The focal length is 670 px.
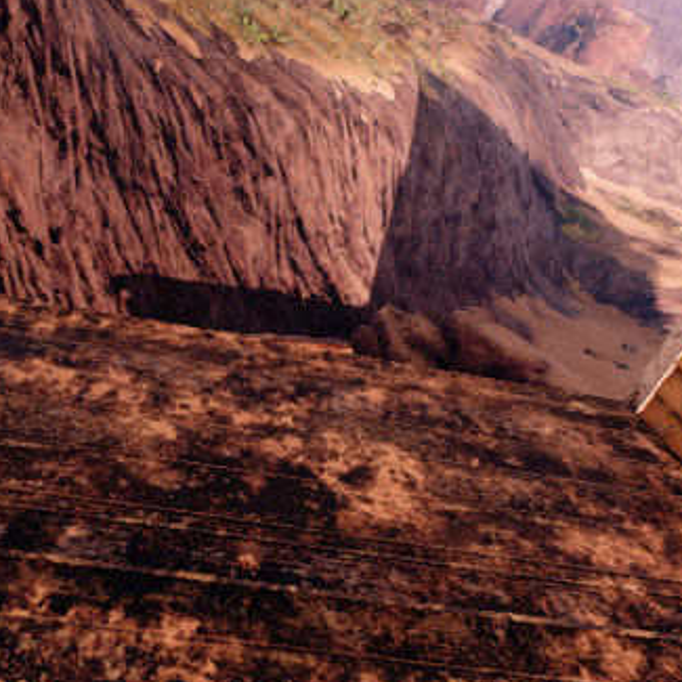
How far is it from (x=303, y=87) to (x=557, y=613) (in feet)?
41.1

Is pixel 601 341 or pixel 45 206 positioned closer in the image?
pixel 45 206

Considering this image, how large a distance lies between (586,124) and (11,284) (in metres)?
42.2

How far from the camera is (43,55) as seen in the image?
888 centimetres

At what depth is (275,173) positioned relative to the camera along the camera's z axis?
12.7 metres

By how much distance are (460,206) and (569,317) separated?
603 cm

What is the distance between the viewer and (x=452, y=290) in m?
18.6

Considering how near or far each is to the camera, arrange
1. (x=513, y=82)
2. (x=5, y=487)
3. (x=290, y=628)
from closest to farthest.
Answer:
(x=290, y=628) → (x=5, y=487) → (x=513, y=82)

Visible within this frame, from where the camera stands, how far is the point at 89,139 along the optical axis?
954cm

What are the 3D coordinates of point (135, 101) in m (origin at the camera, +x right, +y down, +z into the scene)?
(-3.27, -3.73, 10.41)

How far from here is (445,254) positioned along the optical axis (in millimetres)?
18458

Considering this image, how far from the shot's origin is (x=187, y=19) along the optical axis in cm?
1255

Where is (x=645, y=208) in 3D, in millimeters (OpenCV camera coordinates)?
(15161, -6617, 36830)

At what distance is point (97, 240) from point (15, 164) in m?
1.50

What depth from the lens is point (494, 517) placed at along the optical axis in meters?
3.27

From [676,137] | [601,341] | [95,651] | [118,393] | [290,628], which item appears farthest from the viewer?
[676,137]

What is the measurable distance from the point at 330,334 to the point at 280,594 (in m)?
10.9

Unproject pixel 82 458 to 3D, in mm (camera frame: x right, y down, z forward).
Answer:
(-1145, 518, 2815)

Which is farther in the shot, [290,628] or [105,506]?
[105,506]

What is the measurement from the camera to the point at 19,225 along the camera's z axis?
28.7ft

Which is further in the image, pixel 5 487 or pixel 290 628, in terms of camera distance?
pixel 5 487

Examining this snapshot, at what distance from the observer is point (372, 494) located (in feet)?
10.4

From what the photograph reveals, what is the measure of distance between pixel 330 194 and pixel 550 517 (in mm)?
11218
